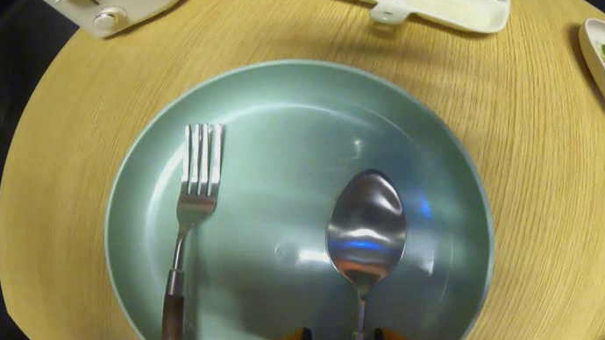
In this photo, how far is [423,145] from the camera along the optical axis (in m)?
0.143

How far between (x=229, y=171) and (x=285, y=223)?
5.0 cm

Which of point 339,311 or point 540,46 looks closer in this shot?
point 339,311

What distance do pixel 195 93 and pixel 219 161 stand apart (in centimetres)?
5.0

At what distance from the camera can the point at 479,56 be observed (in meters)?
0.174

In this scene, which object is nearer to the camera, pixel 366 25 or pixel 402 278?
pixel 402 278

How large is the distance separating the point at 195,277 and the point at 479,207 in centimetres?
16.7

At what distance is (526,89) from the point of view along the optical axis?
16.1 cm

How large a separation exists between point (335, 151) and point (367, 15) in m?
0.140

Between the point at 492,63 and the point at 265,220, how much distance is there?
0.681ft

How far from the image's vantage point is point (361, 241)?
139mm

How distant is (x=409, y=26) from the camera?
0.188m

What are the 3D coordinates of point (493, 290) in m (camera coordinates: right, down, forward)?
(0.119, 0.083, 0.135)

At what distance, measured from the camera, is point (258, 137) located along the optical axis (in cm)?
17.0

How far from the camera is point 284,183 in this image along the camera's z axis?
0.538 ft

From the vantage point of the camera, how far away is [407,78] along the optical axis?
17.8 cm

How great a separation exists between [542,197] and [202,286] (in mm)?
233

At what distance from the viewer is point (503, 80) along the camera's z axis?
6.53 inches

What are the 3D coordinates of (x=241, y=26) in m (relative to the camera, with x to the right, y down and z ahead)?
(-0.056, -0.142, 0.214)

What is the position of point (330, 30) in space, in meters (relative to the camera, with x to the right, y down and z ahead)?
(0.017, -0.125, 0.198)

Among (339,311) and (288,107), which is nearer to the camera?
(339,311)
